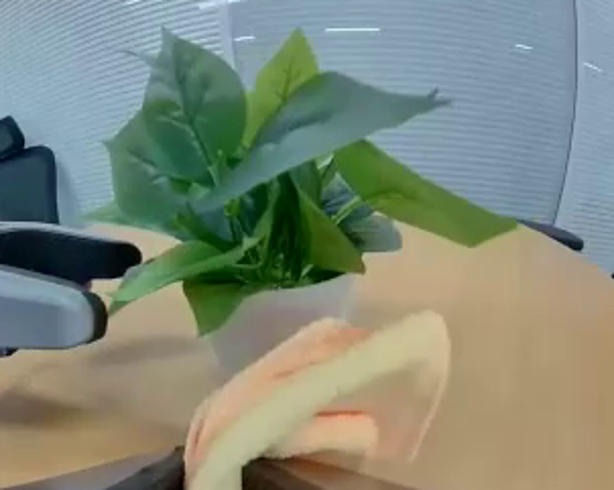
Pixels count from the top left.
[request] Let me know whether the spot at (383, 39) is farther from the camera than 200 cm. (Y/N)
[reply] N
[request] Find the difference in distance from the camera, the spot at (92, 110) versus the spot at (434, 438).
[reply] 67.0 cm
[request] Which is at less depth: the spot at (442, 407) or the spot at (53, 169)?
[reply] the spot at (442, 407)
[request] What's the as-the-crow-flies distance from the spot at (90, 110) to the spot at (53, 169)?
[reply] 26.3 cm
